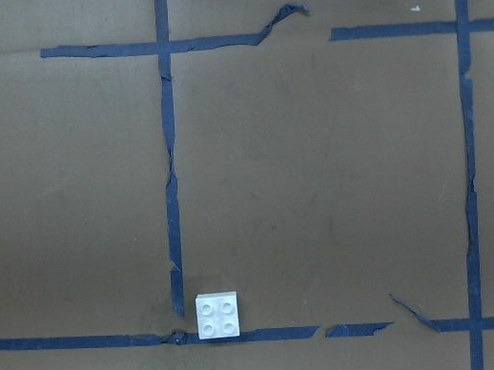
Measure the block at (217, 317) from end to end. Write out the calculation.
Actual size ≈ 3.5 cm
Opposite edges: (215, 293), (219, 337)
Size in pixels = sqrt((219 - 215)^2 + (337 - 293)^2) = 44 px
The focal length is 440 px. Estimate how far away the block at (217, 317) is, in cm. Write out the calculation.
Depth = focal length * actual size / size in pixels = 440 * 3.5 / 44 = 35.0 cm
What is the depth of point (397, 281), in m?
0.358
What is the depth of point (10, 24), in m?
0.365
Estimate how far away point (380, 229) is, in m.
0.358
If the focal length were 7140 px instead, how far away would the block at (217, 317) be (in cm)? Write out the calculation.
Depth = focal length * actual size / size in pixels = 7140 * 3.5 / 44 = 568.0 cm
